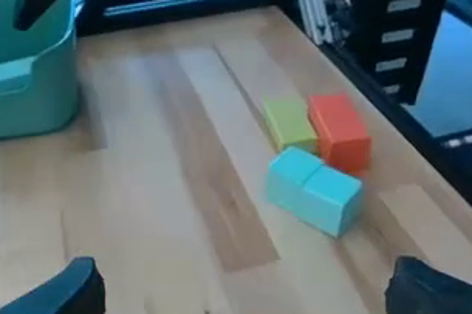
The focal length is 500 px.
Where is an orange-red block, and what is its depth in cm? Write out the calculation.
Location: (336, 119)
Opposite edges: (318, 140), (364, 126)
Size in pixels = sqrt((364 - 318)**2 + (140 - 126)**2) = 48 px
Physical size ~ 3.5 cm
Depth = focal length * physical size / size in pixels = 500 * 3.5 / 48 = 36.5 cm
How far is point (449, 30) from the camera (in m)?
2.376
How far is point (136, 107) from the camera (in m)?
0.461
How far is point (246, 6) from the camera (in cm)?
61.0
